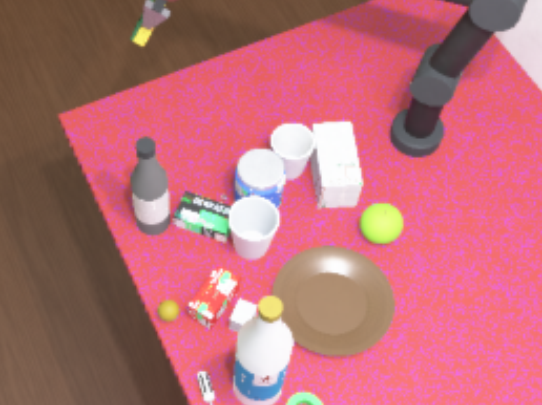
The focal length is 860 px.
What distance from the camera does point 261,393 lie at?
1.258 meters

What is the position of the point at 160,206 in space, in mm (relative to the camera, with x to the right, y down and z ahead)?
(-180, 7, 1394)

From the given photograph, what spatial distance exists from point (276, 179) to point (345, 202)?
0.152 m

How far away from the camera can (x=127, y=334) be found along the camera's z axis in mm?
2167

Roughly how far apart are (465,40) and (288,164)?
343mm

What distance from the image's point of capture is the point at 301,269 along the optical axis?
4.725 ft

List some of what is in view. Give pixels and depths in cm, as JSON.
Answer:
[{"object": "box", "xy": [335, 164], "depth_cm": 147.8}, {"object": "bottle", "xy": [261, 355], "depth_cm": 115.1}, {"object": "cup", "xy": [293, 145], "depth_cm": 154.6}]

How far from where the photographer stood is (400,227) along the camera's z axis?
4.769ft

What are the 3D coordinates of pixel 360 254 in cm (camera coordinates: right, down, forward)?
(14.6, 8.8, 145.4)

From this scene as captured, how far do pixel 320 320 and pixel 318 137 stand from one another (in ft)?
1.044

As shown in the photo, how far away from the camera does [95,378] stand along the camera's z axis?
6.888 ft

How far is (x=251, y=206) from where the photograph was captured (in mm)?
1429

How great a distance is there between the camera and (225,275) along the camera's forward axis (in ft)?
4.535

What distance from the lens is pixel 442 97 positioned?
56.68 inches
